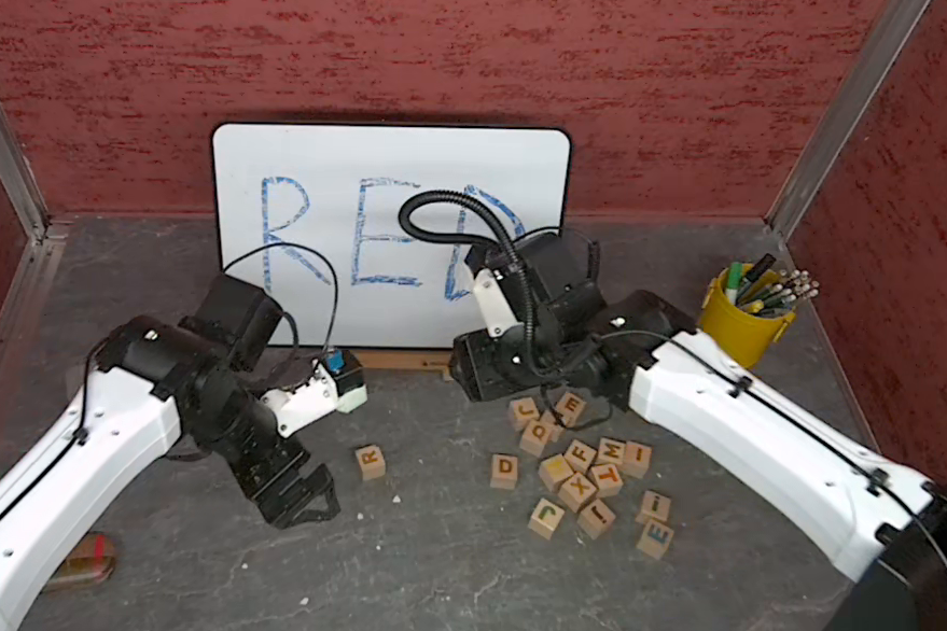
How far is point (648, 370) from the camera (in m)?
0.549
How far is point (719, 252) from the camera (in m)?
1.201
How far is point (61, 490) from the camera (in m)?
0.469
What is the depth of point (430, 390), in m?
1.036
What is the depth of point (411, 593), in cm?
86.8
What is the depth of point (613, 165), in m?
1.191
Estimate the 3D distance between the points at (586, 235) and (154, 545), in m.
0.778
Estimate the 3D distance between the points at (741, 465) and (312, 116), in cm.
76.9
